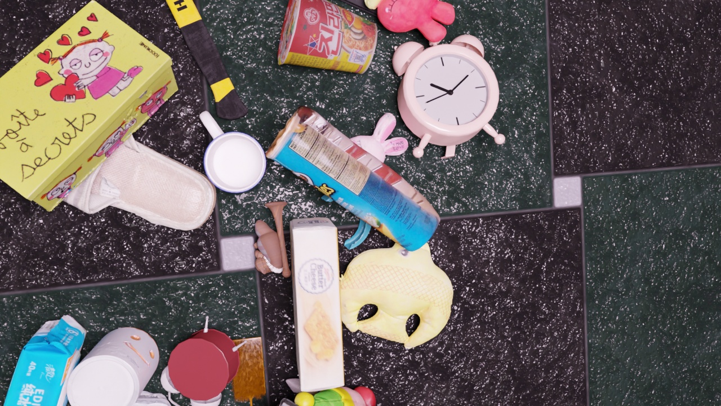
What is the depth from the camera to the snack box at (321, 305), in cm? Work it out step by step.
Edge pixels: (311, 217), (320, 391)
Real size across the view ≈ 22.9 cm
Size in the image = sqrt((320 - 311)^2 + (391 - 217)^2) = 174 px
Focal length ≈ 520 px
Depth = focal length * real size / size in the image = 520 * 22.9 / 174 = 68.4 cm
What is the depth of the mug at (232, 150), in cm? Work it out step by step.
Edge pixels: (201, 112), (251, 188)
Real size across the view ≈ 11.7 cm
Size in the image = sqrt((251 - 201)^2 + (188 - 112)^2) = 91 px
Depth = focal length * real size / size in the image = 520 * 11.7 / 91 = 66.9 cm
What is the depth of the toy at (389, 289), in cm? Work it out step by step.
Edge pixels: (339, 294), (453, 294)
Real size across the view ≈ 15.9 cm
Size in the image = 453 - 339 = 114 px
Depth = focal length * real size / size in the image = 520 * 15.9 / 114 = 72.5 cm
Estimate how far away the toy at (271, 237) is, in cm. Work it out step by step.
Edge pixels: (269, 202), (273, 272)
Real size across the view ≈ 9.5 cm
Size in the image = sqrt((273 - 269)^2 + (272 - 202)^2) = 70 px
Depth = focal length * real size / size in the image = 520 * 9.5 / 70 = 70.6 cm
